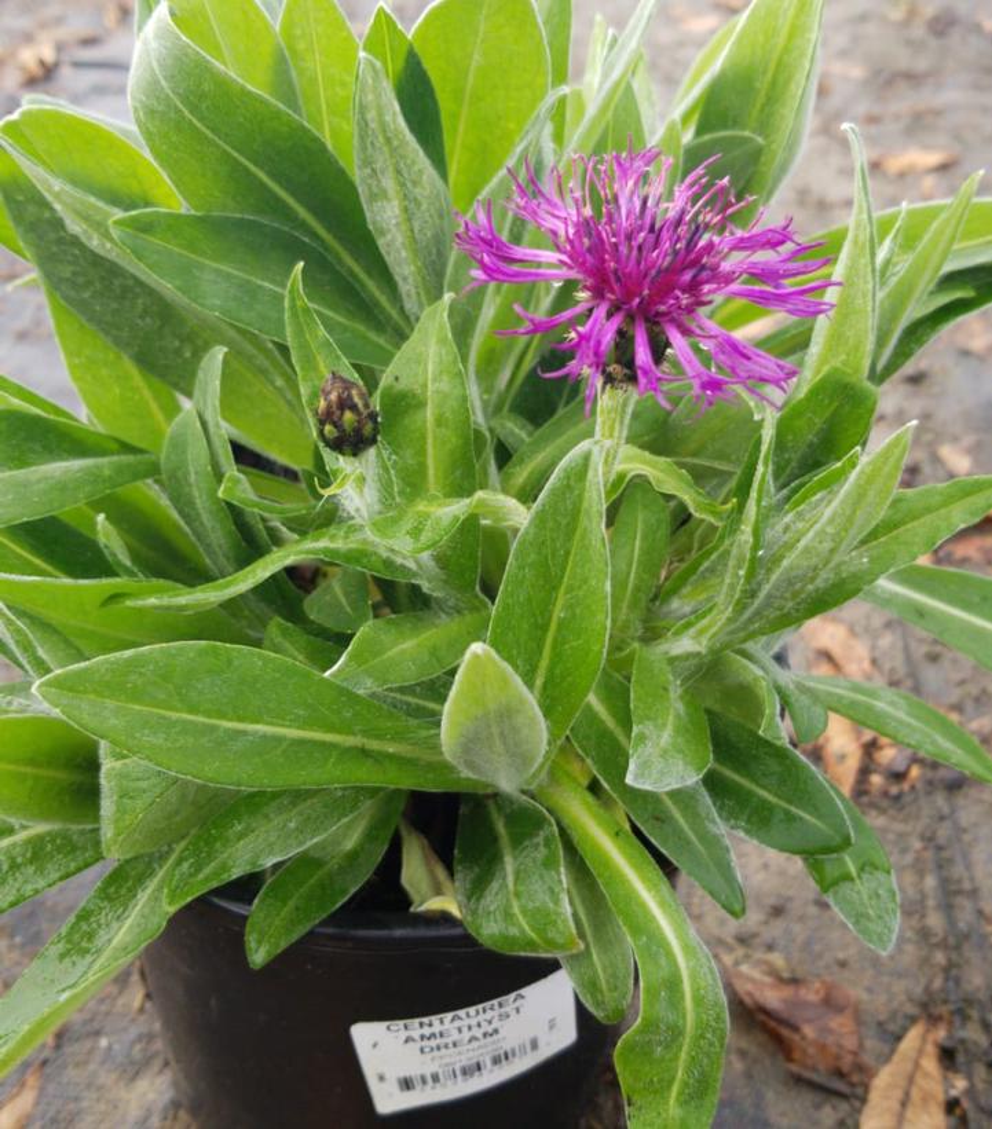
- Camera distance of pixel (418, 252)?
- 53.4 centimetres
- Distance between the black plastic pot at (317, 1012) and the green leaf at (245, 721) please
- 12.5 centimetres
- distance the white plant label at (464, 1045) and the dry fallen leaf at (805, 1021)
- 18.7 centimetres
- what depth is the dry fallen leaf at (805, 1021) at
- 71.4 centimetres
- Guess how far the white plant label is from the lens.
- 57.3 centimetres
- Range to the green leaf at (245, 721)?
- 47.7 centimetres
